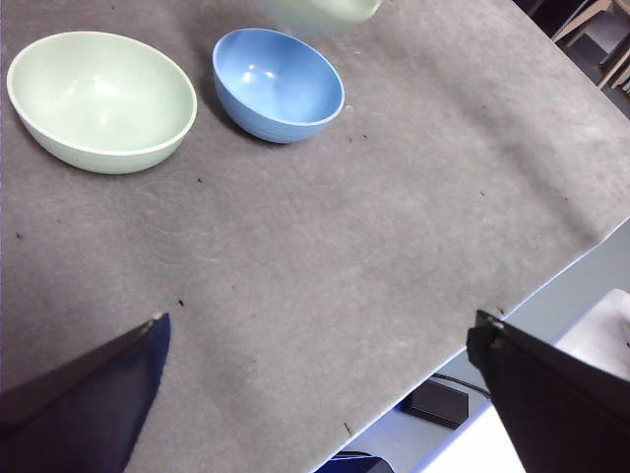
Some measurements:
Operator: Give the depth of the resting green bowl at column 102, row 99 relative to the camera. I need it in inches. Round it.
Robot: about 16 in
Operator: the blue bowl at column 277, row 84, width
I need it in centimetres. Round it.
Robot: about 14 cm
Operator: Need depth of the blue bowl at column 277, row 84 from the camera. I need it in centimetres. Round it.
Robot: about 50 cm
